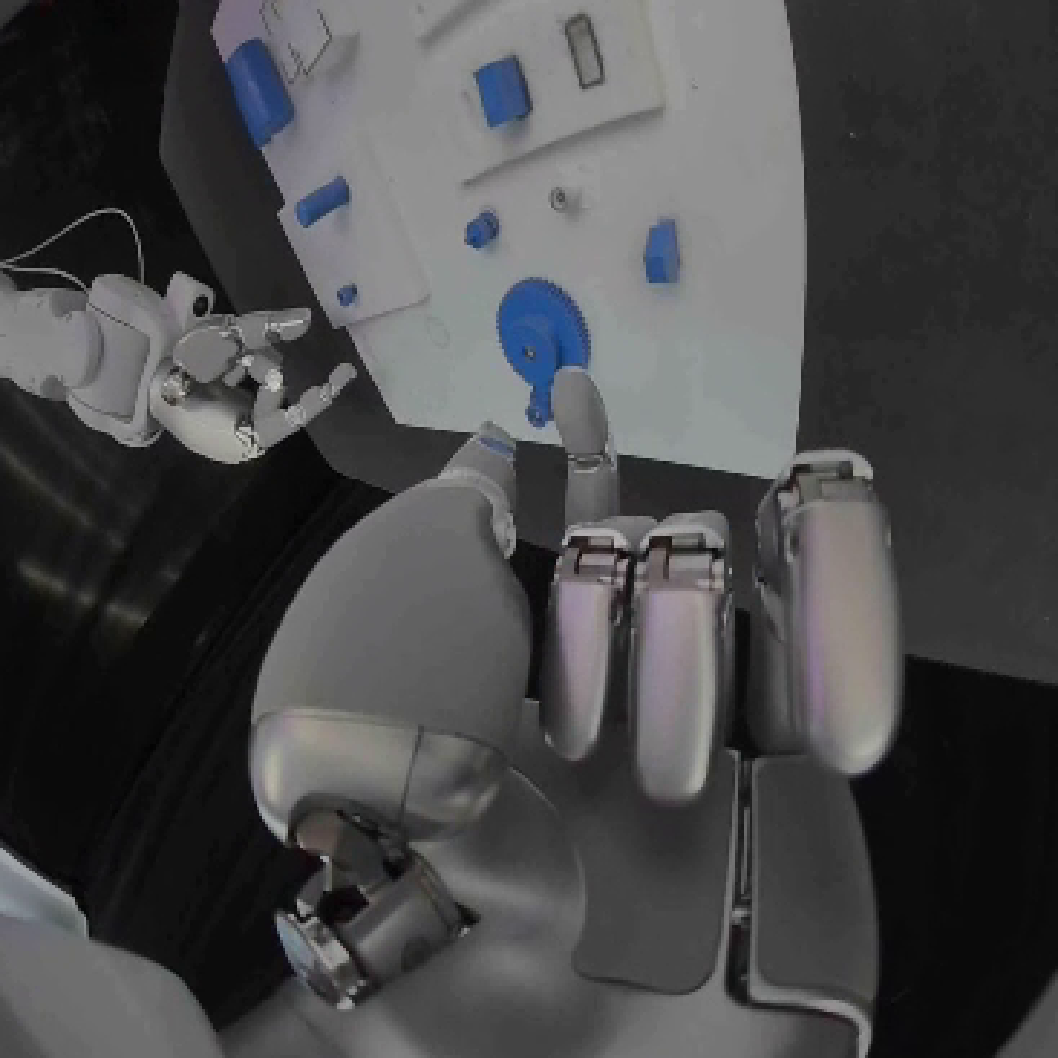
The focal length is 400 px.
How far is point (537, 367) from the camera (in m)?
0.23
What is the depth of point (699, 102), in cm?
11.6
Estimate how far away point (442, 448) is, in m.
0.40
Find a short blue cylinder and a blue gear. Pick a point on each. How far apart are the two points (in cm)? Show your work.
Short blue cylinder: pixel (330, 197), depth: about 21.3 cm
Blue gear: pixel (540, 327), depth: about 21.0 cm
Gap across the image: about 15.9 cm
Depth gap = 21.3 - 21.0 = 0.3 cm
Straight-line distance = sqrt(gap across the image^2 + depth gap^2) = sqrt(15.9^2 + 0.3^2) = 15.9 cm
